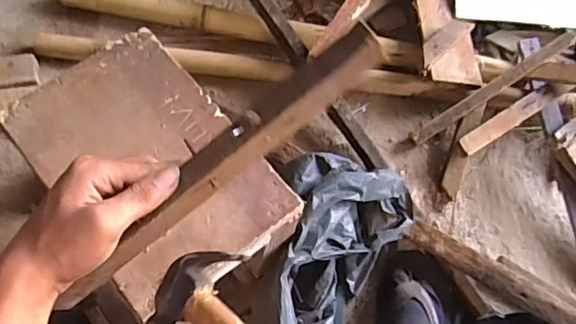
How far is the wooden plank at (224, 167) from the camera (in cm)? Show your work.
Edges: (59, 298), (376, 38)
True size ≈ 28.0 cm
Apparent size = sqrt((376 - 59)^2 + (298 - 38)^2) = 410 px
Focal length ≈ 530 px
Depth = focal length * true size / apparent size = 530 * 28.0 / 410 = 36.2 cm
